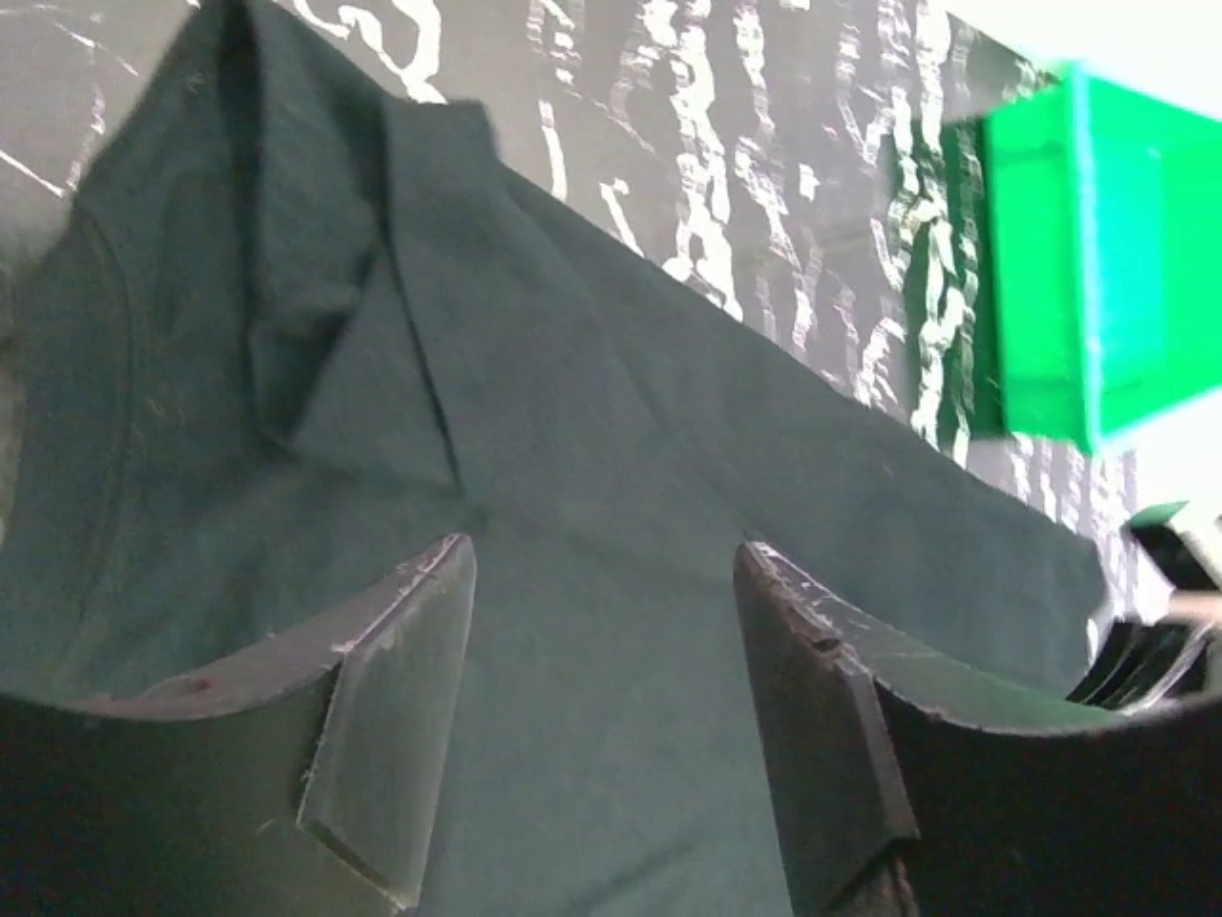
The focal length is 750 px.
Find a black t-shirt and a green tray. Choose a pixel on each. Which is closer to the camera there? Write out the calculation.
Black t-shirt: pixel (325, 344), depth: about 22.6 cm
Green tray: pixel (1104, 148), depth: about 61.7 cm
Comparison: 22.6 < 61.7
Answer: black t-shirt
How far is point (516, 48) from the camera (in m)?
0.274
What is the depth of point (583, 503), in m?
0.297
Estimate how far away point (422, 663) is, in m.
0.112
